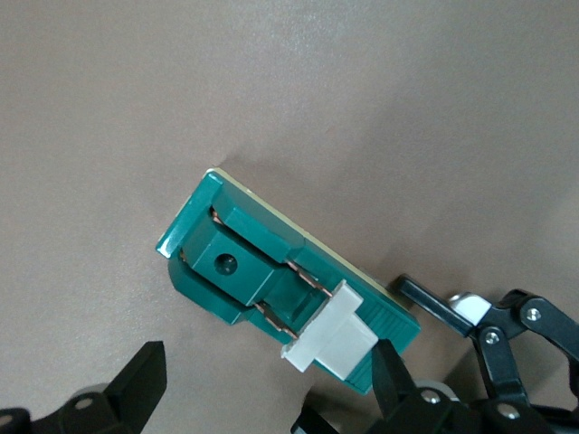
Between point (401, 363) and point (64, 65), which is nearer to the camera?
point (401, 363)

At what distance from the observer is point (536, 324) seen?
147 millimetres

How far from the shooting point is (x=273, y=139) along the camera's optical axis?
0.559 feet

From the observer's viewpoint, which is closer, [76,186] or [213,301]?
[213,301]

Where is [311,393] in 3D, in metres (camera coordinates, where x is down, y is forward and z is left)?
(0.097, 0.193, -0.011)

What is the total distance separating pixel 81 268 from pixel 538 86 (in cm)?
24.6

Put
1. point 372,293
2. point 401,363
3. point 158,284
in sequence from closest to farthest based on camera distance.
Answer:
1. point 401,363
2. point 372,293
3. point 158,284

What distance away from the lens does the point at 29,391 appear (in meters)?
0.19

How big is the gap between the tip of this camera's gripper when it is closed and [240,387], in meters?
0.05

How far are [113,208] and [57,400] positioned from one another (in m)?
0.11

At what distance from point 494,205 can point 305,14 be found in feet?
0.43

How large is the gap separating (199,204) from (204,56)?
0.07 meters

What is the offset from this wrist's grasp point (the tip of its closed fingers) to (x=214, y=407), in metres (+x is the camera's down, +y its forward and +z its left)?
(0.046, 0.030, 0.032)

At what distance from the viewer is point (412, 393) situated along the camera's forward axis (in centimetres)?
10.7

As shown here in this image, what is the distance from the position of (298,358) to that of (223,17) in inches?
6.06

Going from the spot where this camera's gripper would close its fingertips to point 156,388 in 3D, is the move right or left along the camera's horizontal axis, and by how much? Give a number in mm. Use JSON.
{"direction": "left", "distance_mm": 43}

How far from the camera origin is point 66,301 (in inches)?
7.15

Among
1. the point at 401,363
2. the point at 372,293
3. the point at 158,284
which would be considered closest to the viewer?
the point at 401,363

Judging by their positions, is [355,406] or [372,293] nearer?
[372,293]

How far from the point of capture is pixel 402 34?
0.537ft

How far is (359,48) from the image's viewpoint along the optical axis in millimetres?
164

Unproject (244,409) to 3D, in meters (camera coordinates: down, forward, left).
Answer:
(0.106, 0.194, 0.026)

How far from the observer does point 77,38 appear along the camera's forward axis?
6.34 inches

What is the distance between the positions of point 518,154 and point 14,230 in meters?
0.26

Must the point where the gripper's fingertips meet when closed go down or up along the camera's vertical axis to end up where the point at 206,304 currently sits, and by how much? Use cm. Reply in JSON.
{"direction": "up", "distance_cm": 2.7}

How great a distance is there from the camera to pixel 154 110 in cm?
16.7

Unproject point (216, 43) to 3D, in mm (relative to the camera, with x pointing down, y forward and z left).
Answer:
(-82, 163, 35)
